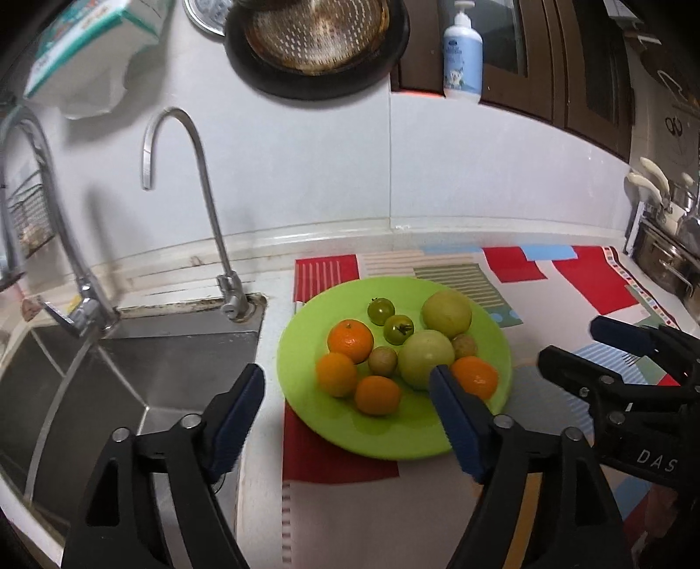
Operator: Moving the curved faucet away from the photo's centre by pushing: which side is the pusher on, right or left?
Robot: Right
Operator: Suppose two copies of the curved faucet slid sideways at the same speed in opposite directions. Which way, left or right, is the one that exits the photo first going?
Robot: Left
